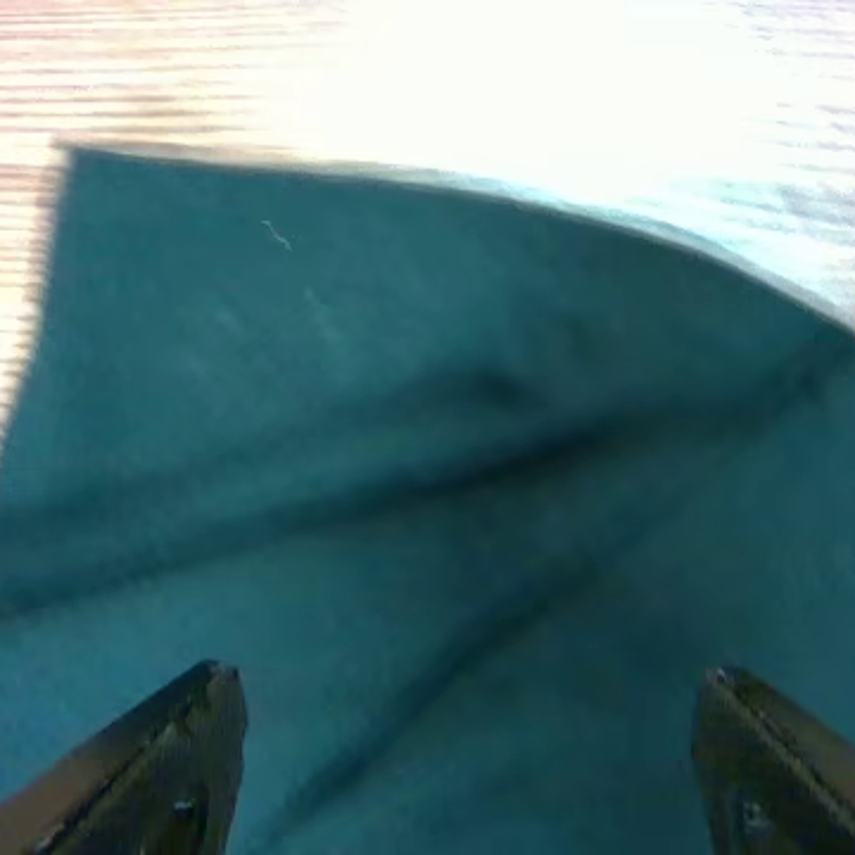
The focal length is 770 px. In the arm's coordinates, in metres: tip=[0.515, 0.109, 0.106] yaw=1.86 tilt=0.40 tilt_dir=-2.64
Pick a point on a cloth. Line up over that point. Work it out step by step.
Cloth: pixel (497, 476)
Going straight down, the gripper lands at: (502, 544)
Offset right in the picture ≈ -0.001 m
Offset up in the picture ≈ 0.018 m
Picture right, in the arm's axes = (cos(yaw), sin(yaw)) = (cos(1.86), sin(1.86)) = (-0.285, 0.958)
Picture up, in the arm's axes = (-sin(yaw), cos(yaw)) = (-0.958, -0.285)
Move = offset right × picture right + offset up × picture up = -0.001 × (-0.285, 0.958) + 0.018 × (-0.958, -0.285) = (-0.017, -0.006) m
New position = tip + move = (0.515, 0.109) + (-0.017, -0.006) = (0.498, 0.103) m
Distance to move = √((-0.017)² + (-0.006)²) = 0.018 m
Already lined up (within 0.02 m)? 0.018 < 0.02, so yes
